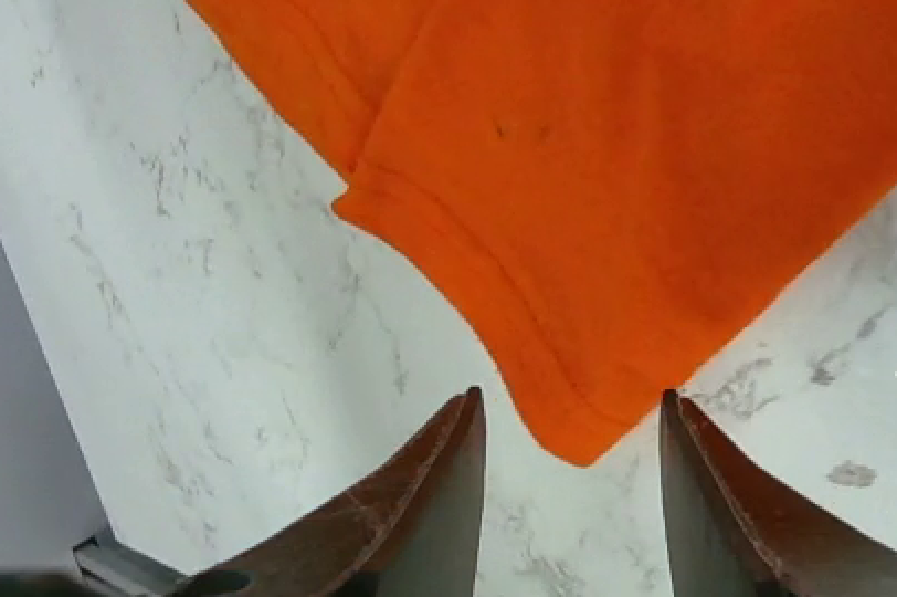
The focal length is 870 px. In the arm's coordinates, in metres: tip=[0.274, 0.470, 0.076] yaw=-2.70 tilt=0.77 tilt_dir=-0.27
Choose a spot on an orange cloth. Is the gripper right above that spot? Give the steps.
Orange cloth: at (617, 27)
Spot straight below the gripper: (719, 309)
Offset right in the image ≈ -0.026 m
Offset up in the image ≈ 0.058 m
Image right, in the arm's axes = (cos(yaw), sin(yaw)) = (cos(-2.70), sin(-2.70)) = (-0.904, -0.427)
Image up, in the arm's axes = (-sin(yaw), cos(yaw)) = (0.427, -0.904)
Move = offset right · image right + offset up · image up = -0.026 · (-0.904, -0.427) + 0.058 · (0.427, -0.904) = (0.048, -0.041) m
Goal = tip + move = (0.274, 0.470) + (0.048, -0.041) = (0.322, 0.429) m
Distance to move = √(0.048² + (-0.041)²) = 0.063 m
Lined up (within 0.02 m)? 0.063 ≥ 0.02, so no
